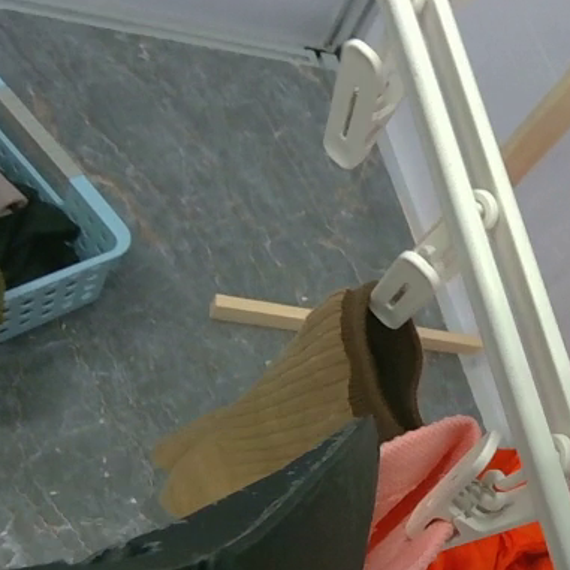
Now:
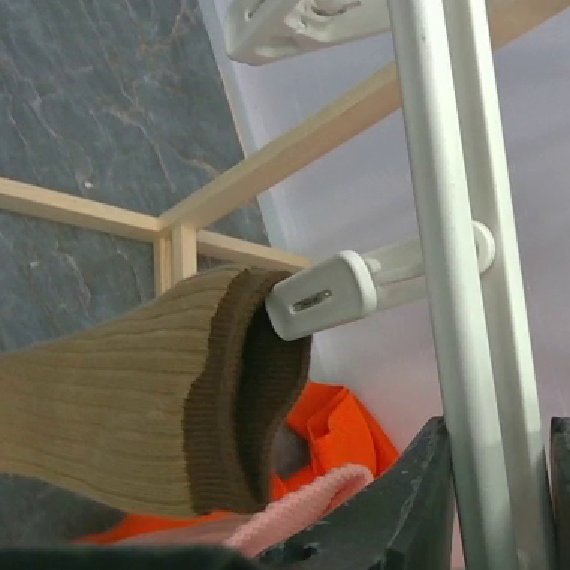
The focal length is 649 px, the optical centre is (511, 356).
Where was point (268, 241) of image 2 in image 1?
[446, 327]
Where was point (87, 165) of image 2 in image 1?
[303, 284]
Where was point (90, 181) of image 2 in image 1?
[305, 296]
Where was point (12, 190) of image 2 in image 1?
[251, 307]
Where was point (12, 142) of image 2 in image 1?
[252, 274]
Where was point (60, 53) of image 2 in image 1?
[282, 205]
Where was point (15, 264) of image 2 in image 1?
[255, 363]
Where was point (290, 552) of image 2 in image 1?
on the gripper
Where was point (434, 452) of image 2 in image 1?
on the gripper
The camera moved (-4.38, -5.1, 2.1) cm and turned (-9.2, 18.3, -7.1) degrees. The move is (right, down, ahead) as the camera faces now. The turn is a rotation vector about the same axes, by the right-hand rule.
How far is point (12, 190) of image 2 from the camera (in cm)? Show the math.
Same point in image 1: (251, 307)
Lens distortion: too large to triangulate
Estimated depth ~ 42.3 cm
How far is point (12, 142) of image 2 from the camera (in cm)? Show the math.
Same point in image 1: (252, 274)
Lens distortion: too large to triangulate
Estimated depth ~ 44.9 cm
